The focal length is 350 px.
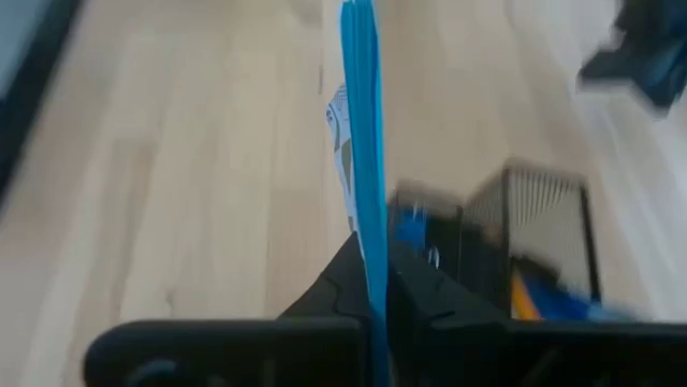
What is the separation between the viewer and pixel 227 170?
0.990 ft

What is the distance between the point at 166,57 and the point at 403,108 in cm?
24.6

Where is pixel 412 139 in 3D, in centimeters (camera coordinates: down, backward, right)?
(-5.4, -34.7, 6.8)

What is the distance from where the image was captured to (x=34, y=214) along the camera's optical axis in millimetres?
261

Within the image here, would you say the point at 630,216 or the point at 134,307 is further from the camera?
the point at 630,216

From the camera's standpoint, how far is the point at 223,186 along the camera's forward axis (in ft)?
0.965

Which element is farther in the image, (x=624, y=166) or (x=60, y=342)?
(x=624, y=166)

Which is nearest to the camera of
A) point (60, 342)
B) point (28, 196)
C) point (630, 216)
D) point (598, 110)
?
point (60, 342)

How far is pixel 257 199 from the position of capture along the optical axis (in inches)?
11.54

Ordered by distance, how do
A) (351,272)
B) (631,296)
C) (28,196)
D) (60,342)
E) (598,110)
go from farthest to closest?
(598,110)
(631,296)
(28,196)
(60,342)
(351,272)

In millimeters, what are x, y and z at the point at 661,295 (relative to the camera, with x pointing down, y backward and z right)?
(91, -308, 284)

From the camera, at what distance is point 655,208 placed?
35.2 centimetres

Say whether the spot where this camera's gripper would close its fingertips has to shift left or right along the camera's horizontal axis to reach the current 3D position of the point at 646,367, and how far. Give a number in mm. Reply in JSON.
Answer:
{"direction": "right", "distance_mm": 20}

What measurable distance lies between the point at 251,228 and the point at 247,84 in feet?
0.504

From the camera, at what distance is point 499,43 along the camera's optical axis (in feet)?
1.426

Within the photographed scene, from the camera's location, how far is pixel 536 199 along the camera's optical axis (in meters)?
0.336

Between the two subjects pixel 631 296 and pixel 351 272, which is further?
pixel 631 296

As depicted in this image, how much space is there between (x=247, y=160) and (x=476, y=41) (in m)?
0.321

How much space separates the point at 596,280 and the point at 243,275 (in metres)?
0.304

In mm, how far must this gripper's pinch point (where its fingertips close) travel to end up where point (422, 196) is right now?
218

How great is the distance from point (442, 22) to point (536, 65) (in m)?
0.127

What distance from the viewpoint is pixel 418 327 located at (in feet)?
0.216

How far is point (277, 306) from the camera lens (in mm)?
257

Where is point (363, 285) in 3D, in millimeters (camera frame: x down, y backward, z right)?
(18, -69, 4)

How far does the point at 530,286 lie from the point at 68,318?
0.350 metres

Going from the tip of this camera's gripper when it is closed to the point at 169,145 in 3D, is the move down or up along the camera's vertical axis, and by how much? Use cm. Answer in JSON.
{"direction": "up", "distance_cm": 6.0}

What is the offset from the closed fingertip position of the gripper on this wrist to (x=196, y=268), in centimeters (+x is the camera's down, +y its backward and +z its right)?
(3.8, -15.2, -12.1)
